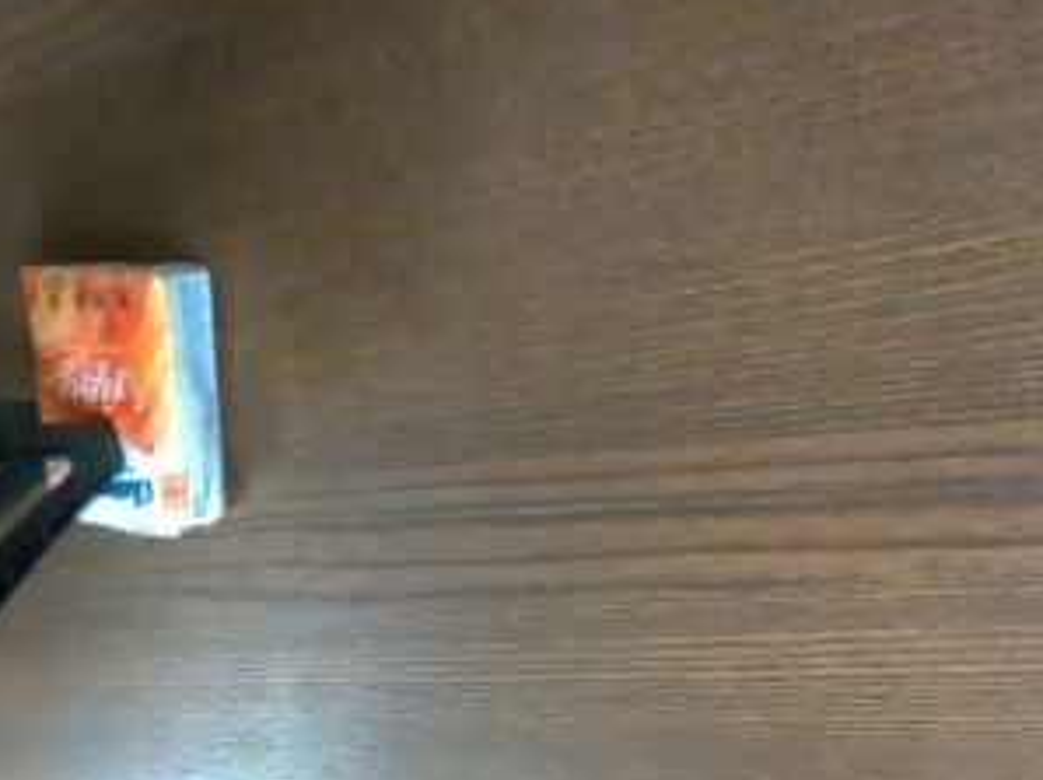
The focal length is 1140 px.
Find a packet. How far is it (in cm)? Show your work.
Pixel: (120, 316)
Opposite edges: (115, 269), (133, 534)
Apparent size = √((133 - 115)² + (534 - 269)²) = 266 px
True size ≈ 7.7 cm
Distance = focal length × true size / apparent size = 1140 × 7.7 / 266 = 33.0 cm
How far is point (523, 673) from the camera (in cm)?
31.5
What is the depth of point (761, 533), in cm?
27.4
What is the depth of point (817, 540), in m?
0.268
